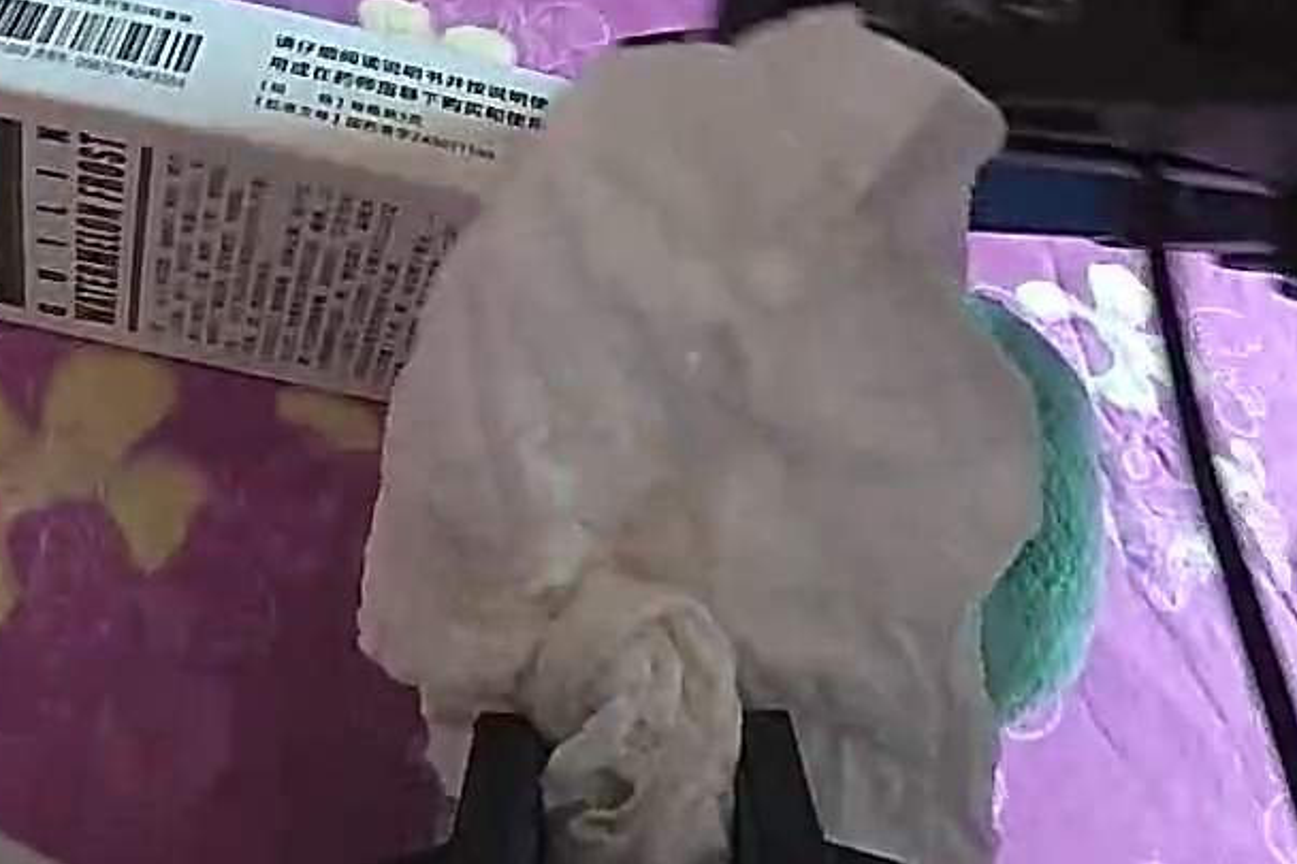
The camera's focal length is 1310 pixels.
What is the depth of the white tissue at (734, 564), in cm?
12.3
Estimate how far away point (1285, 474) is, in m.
0.269
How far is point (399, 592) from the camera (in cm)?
12.1
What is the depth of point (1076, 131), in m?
0.116
